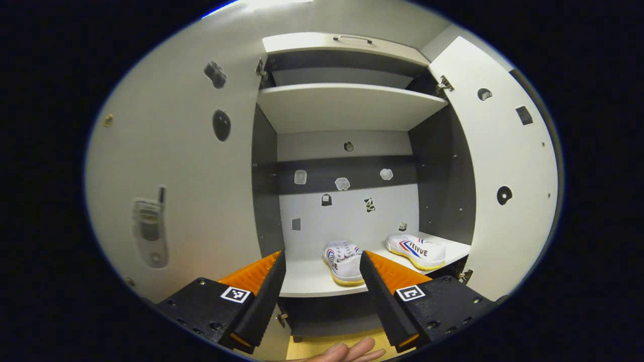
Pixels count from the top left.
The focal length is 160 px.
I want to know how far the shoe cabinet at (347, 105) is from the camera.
Maybe 34.8cm.
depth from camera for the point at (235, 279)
Around 8.2cm.
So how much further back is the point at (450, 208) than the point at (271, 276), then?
The point at (450, 208) is 23.0cm farther back.
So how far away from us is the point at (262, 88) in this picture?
Approximately 26.6cm.
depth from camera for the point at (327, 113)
38.4cm or so.
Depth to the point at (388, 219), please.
I'd estimate 46.3cm.
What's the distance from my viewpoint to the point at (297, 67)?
The camera is 33.8cm from the point at (297, 67).
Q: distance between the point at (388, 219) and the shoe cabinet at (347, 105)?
It's about 39.5cm.
